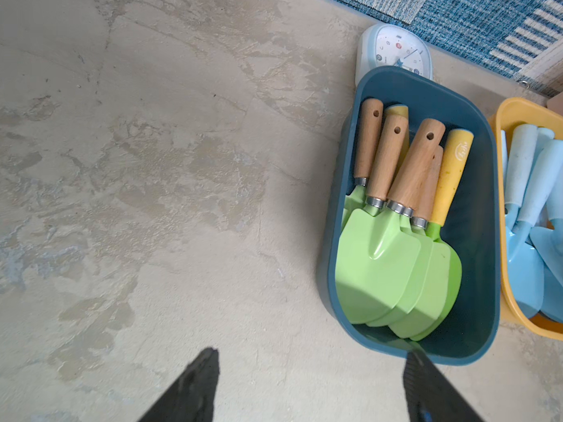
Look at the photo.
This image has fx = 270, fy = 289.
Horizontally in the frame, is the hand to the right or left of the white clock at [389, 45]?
Left.

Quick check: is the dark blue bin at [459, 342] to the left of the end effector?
No.

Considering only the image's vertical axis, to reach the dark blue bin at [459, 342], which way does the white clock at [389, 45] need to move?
Down.

